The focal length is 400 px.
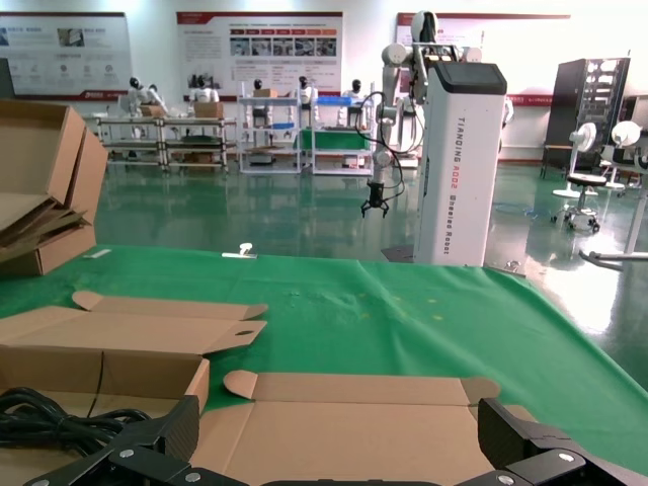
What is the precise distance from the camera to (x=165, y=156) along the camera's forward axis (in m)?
5.851

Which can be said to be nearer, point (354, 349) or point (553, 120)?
point (354, 349)

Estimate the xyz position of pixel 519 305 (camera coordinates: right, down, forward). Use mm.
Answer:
(322, 100, 656)

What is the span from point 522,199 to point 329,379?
16.033 feet

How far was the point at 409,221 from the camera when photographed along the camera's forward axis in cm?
381.6

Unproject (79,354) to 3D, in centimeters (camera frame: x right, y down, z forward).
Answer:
(-26.7, 11.9, 42.5)

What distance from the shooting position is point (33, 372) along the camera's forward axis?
431mm

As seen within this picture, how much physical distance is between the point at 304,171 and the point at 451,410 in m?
5.681

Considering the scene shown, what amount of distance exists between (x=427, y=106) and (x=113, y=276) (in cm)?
137.1

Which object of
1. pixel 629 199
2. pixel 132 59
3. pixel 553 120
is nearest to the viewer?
pixel 629 199

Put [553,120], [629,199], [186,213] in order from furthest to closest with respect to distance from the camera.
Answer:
1. [553,120]
2. [629,199]
3. [186,213]

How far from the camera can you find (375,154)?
201.9cm

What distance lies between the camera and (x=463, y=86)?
4.839 ft

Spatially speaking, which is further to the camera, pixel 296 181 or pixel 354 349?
pixel 296 181

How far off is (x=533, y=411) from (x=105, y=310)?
0.597 metres

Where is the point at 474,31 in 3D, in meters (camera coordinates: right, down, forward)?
(1.995, -2.871, 5.289)

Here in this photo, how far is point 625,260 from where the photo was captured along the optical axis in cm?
297.0

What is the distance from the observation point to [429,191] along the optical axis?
1.644 metres

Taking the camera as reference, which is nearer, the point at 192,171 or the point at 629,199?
the point at 629,199

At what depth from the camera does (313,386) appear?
0.452 metres

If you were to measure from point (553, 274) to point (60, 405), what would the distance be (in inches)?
114.39

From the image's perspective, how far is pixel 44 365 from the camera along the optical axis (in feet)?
1.408

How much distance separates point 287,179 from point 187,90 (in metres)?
2.064
